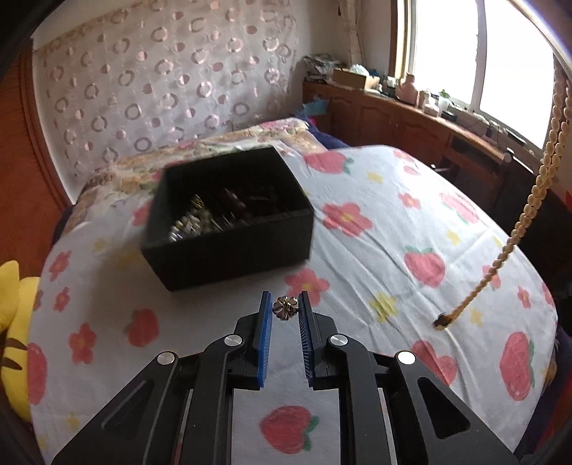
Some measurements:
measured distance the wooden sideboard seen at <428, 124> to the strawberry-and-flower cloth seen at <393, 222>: 1221 mm
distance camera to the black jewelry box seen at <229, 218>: 210 mm
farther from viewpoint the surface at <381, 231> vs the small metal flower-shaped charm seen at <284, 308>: the surface at <381, 231>
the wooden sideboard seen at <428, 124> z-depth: 952 mm
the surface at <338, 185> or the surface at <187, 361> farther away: the surface at <338, 185>
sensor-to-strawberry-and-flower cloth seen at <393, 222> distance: 229 mm
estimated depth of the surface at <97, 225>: 232 mm
